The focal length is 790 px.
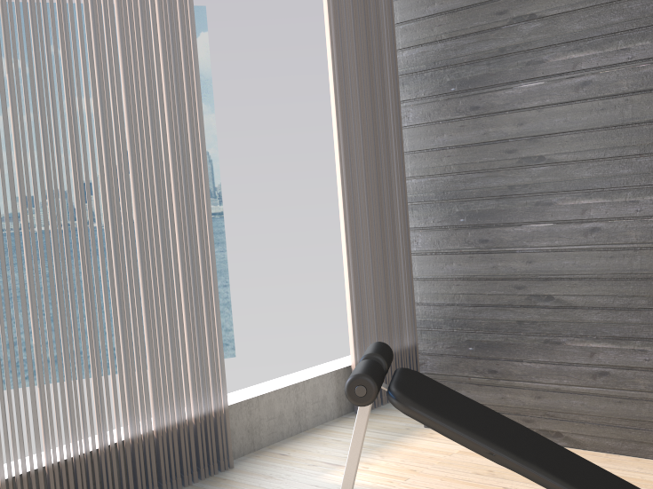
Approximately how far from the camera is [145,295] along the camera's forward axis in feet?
10.7

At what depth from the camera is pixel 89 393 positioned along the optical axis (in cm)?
306

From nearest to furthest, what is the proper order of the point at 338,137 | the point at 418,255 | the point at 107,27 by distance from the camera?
1. the point at 107,27
2. the point at 418,255
3. the point at 338,137

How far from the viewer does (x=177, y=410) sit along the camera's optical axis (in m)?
3.40

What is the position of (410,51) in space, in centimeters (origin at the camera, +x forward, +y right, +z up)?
(383, 41, 94)

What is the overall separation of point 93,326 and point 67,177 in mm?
580

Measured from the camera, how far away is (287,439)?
397 centimetres

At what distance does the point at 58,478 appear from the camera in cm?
295

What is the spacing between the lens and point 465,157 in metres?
3.68

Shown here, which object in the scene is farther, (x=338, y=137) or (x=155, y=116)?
(x=338, y=137)

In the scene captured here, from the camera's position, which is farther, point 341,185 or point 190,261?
point 341,185

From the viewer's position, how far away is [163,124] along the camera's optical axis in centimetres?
337

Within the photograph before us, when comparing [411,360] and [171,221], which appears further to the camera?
[411,360]

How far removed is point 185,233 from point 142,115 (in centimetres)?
53

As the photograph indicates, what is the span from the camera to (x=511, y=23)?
3.47 meters

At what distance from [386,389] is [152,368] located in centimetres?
150

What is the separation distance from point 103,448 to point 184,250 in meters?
0.87

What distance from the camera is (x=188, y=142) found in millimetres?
3459

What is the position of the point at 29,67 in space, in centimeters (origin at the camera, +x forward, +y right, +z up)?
(292, -108, 64)

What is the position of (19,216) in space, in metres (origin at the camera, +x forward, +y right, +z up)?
(30.59, -11.74, 1.08)

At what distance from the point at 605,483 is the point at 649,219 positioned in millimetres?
1468

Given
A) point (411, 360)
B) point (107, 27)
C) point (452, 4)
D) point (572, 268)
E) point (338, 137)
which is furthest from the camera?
point (411, 360)

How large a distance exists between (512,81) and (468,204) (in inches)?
23.6
